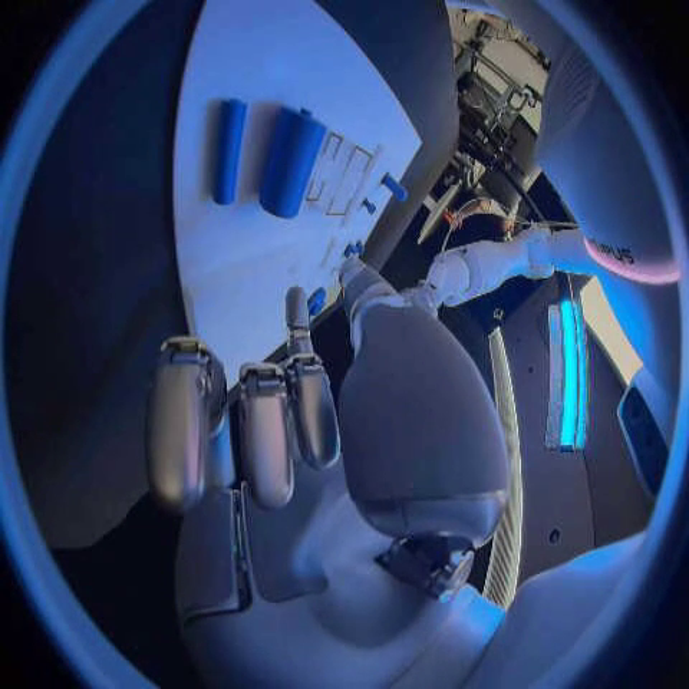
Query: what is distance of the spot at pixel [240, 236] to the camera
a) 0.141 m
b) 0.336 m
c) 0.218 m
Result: a
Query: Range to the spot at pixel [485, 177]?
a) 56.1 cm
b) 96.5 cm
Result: b
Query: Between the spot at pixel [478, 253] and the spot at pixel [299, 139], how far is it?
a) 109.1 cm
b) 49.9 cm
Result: b
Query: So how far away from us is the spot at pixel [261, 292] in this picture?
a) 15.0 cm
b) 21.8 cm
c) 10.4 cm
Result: b
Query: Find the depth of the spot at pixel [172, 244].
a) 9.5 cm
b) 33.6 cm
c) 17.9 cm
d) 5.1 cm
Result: a
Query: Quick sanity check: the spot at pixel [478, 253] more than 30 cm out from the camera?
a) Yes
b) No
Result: a
